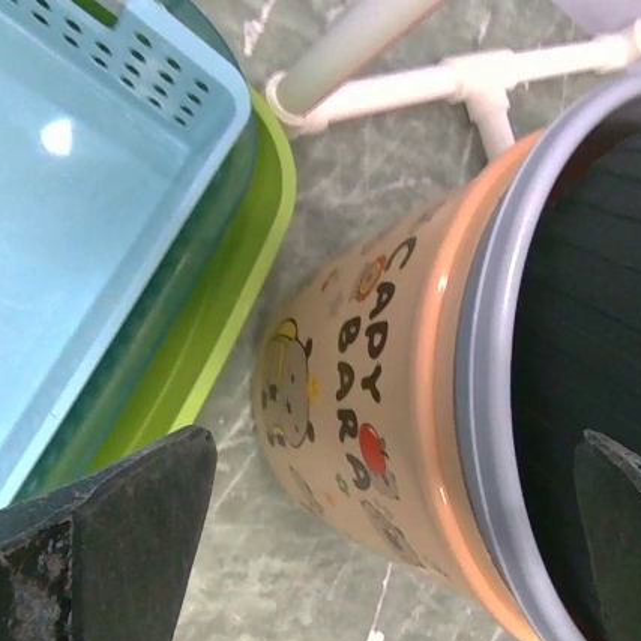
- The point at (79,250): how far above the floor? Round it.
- about 5cm
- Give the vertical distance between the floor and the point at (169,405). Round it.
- about 8cm
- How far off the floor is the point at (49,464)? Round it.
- about 10cm
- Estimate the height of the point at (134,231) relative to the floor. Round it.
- about 5cm
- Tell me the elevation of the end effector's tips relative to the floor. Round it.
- about 29cm
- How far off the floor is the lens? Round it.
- about 42cm
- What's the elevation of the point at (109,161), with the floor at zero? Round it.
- about 5cm
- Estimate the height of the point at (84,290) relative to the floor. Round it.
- about 4cm
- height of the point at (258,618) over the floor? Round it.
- about 0cm
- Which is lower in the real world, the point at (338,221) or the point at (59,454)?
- the point at (338,221)
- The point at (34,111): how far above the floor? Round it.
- about 5cm
